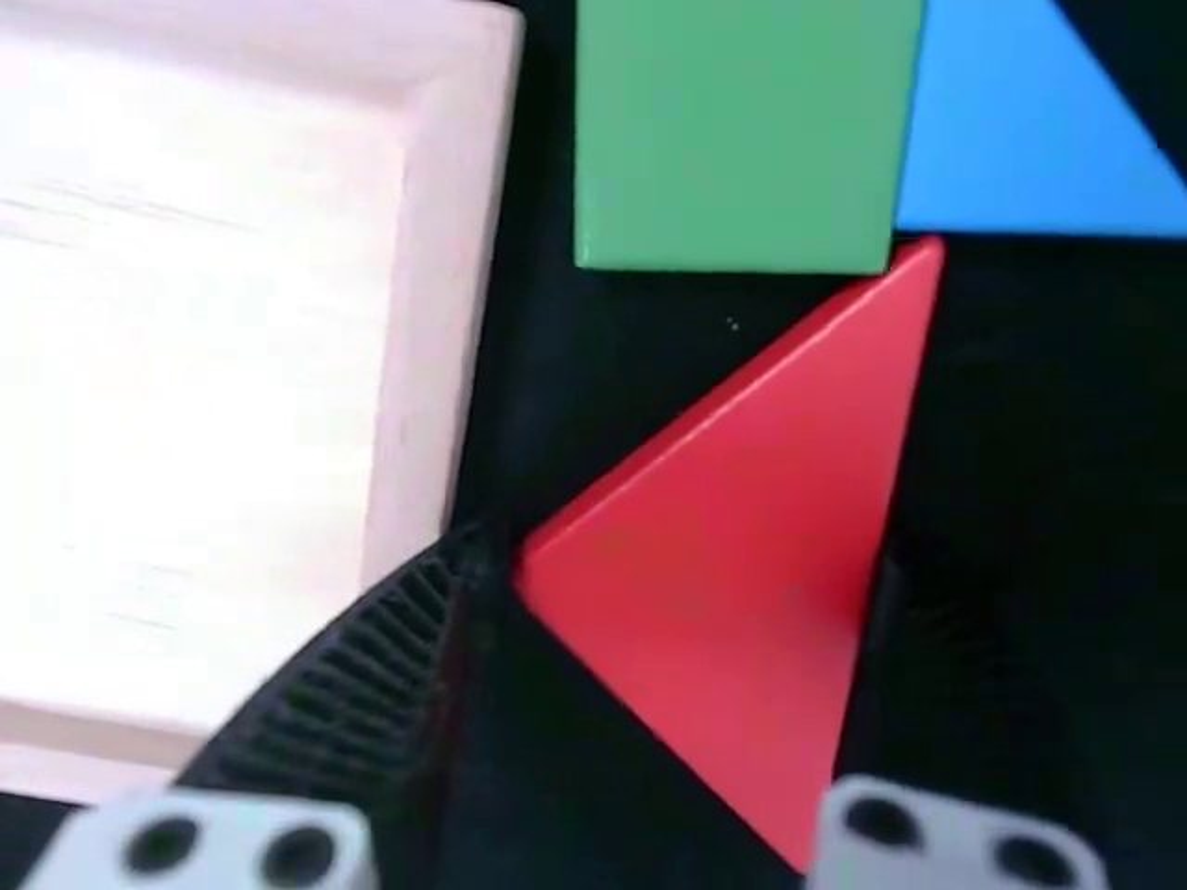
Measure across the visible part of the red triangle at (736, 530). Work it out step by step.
True span ≈ 4.0 cm
Opposite edges: (582, 496), (872, 560)
Apparent span = √((872 - 582)² + (560 - 496)²) = 297 px
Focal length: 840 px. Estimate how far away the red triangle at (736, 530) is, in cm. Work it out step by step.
Depth = focal length · true span / apparent span = 840 · 4.0 / 297 = 11.3 cm
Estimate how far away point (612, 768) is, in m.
0.137
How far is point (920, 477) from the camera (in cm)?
11.7
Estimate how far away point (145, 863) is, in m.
0.071
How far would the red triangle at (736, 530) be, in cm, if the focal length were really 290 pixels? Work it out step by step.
Depth = focal length · true span / apparent span = 290 · 4.0 / 297 = 3.9 cm
